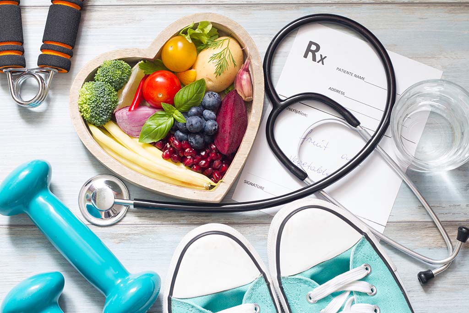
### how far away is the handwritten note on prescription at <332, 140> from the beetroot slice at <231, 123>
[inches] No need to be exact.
Roughly 4in in a straight line.

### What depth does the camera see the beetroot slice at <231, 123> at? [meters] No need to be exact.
Maybe 0.44m.

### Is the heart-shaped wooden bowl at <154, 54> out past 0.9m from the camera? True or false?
false

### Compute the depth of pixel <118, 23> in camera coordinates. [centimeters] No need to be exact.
It's 49cm away.

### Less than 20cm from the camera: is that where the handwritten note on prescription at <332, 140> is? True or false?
false

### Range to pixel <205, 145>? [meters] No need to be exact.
Looks like 0.45m.

